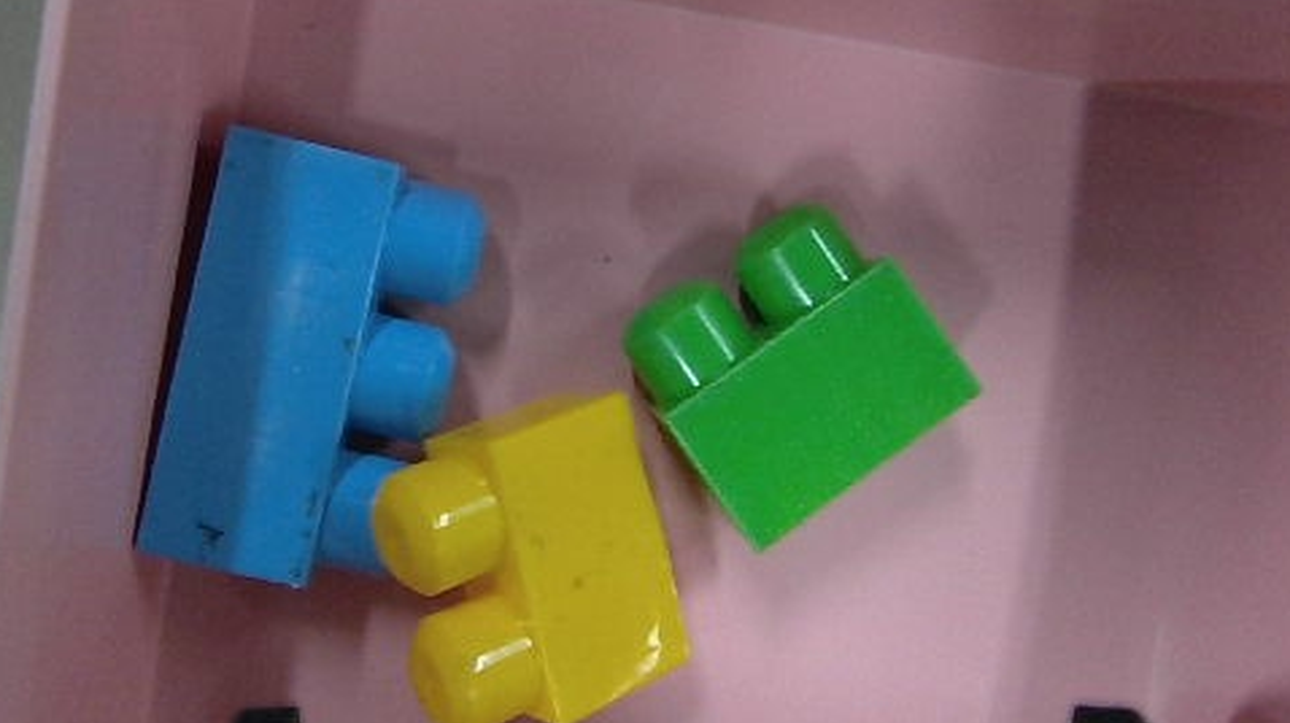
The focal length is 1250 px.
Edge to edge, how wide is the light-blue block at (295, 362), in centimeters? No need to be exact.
6 centimeters.

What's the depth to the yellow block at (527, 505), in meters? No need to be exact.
0.26 meters.

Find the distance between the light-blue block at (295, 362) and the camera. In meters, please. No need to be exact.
0.27 meters.

